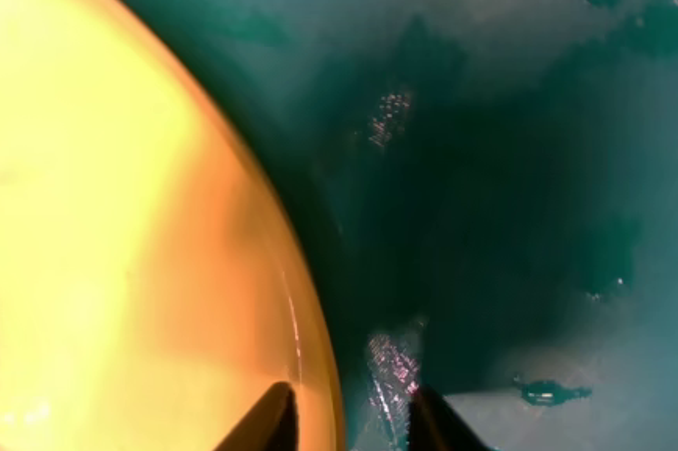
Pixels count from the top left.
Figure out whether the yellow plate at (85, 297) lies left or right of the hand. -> left
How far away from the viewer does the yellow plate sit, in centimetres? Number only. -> 11.3
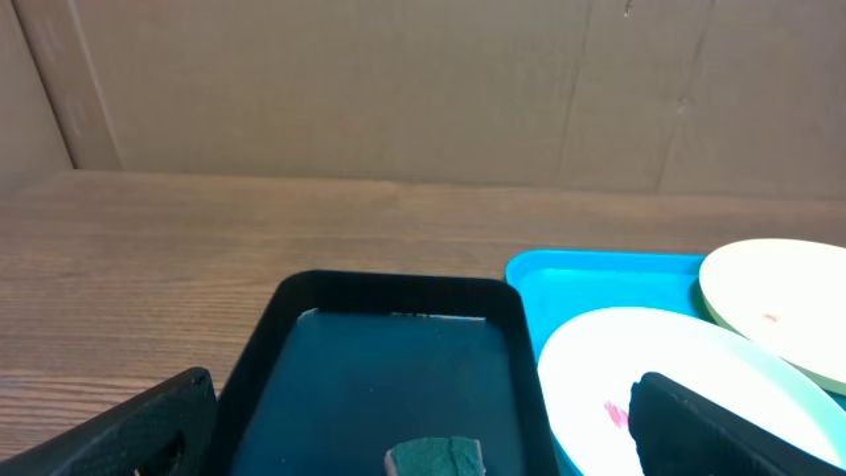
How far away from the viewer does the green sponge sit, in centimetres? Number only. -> 22.7
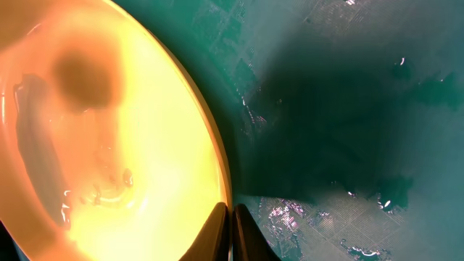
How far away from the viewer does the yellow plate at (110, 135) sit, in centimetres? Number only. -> 13.1
